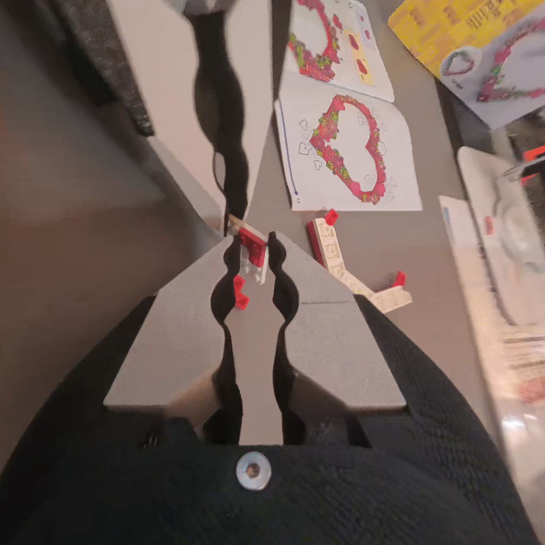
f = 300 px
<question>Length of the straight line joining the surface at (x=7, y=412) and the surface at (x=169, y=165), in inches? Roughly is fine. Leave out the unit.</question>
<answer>5</answer>
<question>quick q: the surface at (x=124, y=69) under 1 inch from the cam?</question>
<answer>no</answer>
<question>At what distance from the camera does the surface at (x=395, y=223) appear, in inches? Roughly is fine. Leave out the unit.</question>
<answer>11</answer>
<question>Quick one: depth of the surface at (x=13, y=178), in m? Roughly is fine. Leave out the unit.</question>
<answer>0.13</answer>
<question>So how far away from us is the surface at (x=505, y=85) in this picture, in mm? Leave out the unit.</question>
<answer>401</answer>
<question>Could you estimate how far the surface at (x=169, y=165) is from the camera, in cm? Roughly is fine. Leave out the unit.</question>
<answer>12</answer>
